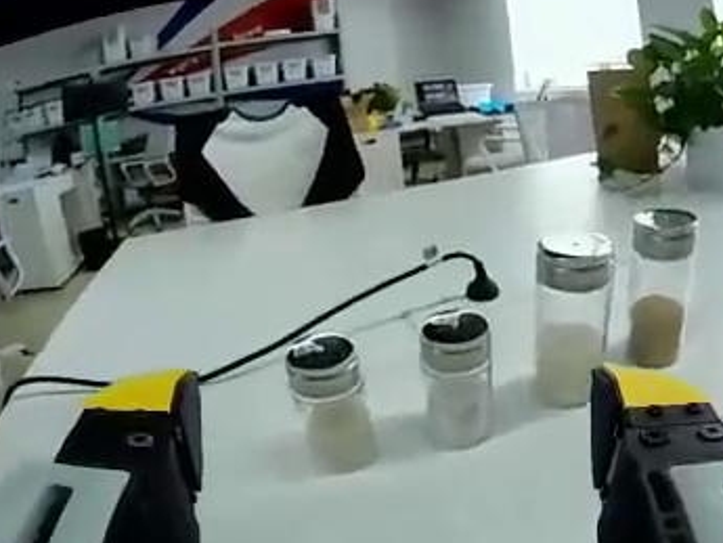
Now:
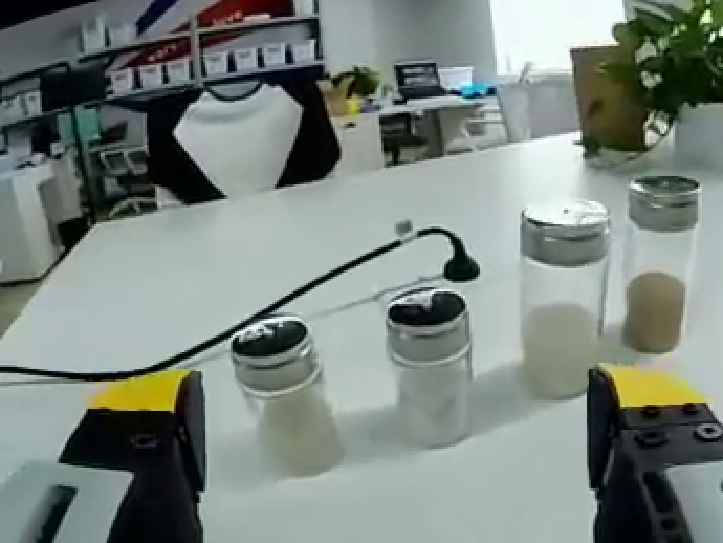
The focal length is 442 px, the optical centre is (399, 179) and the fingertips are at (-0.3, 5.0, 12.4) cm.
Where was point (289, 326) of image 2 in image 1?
[336, 342]
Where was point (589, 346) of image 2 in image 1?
[595, 361]
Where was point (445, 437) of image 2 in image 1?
[467, 439]
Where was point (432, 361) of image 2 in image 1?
[457, 373]
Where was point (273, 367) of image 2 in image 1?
[324, 379]
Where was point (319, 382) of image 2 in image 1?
[361, 391]
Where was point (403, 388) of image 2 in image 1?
[432, 396]
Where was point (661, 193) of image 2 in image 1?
[661, 227]
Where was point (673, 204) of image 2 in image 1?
[672, 237]
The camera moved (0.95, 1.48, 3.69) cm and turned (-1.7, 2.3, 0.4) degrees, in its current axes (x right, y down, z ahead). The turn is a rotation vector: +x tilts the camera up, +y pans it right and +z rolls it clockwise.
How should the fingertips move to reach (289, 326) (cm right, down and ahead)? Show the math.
Match in image 1: (336, 342)
Lens distortion: too large to triangulate
Depth ≈ 21.3 cm
Right of the camera ≈ -5.7 cm
Down from the camera ≈ 7.5 cm
From the fingertips = (right, down, depth) - fingertips = (-5.7, 7.5, 21.3) - (-0.3, 5.0, 12.4) = (-5.4, 2.5, 8.9) cm
If I closed now, would that point be between the fingertips? no
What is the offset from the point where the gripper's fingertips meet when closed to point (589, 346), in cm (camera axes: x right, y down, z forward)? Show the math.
Match in image 1: (595, 361)
Lens distortion: too large to triangulate
Depth ≈ 24.2 cm
Right of the camera ≈ 11.8 cm
Down from the camera ≈ 10.4 cm
From the fingertips = (right, down, depth) - fingertips = (11.8, 10.4, 24.2) - (-0.3, 5.0, 12.4) = (12.1, 5.4, 11.8) cm
If I closed now, would that point be between the fingertips? no
